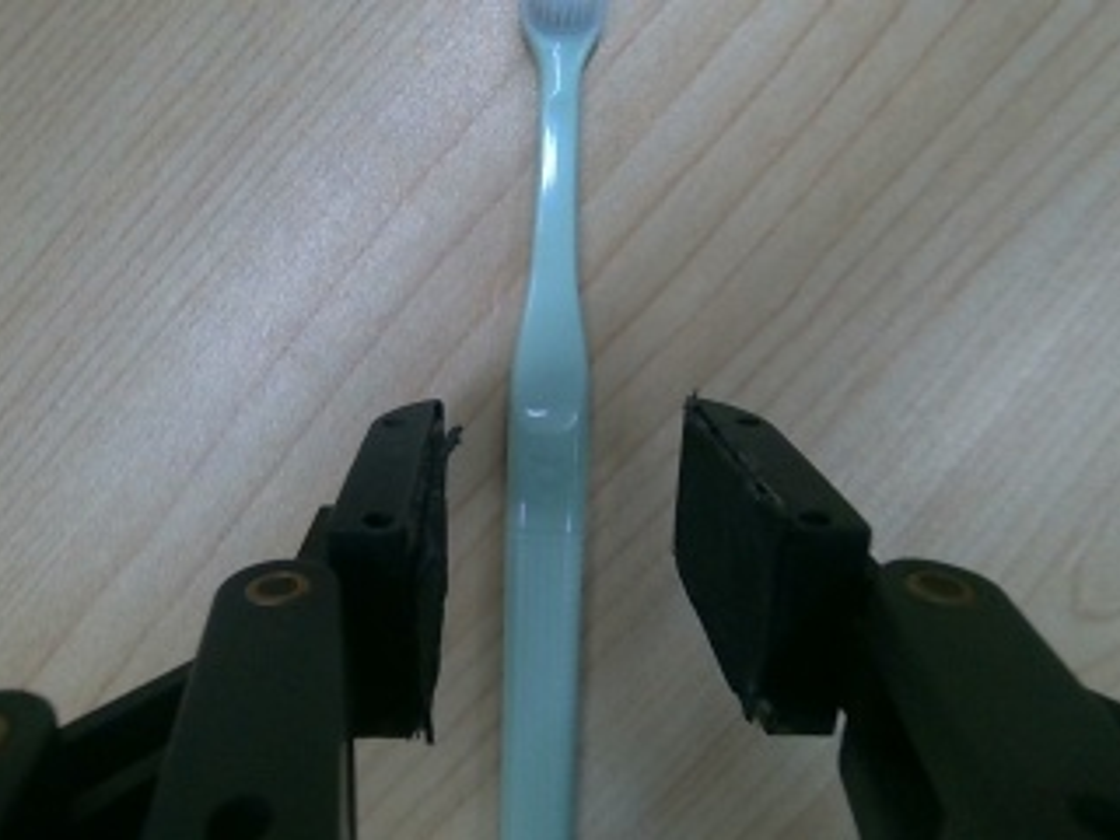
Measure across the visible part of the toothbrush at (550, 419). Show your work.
Physical size ~ 1.2 cm
Opposite edges: (508, 418), (585, 421)
Size in pixels = sqrt((585 - 508)**2 + (421 - 418)**2) = 77 px
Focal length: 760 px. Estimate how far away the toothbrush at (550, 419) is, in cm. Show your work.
Depth = focal length * physical size / size in pixels = 760 * 1.2 / 77 = 11.8 cm
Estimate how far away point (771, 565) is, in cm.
7.2
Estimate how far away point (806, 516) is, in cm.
7.3
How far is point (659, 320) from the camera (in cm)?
12.2
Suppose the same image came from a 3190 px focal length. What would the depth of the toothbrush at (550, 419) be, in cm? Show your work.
Depth = focal length * physical size / size in pixels = 3190 * 1.2 / 77 = 49.7 cm
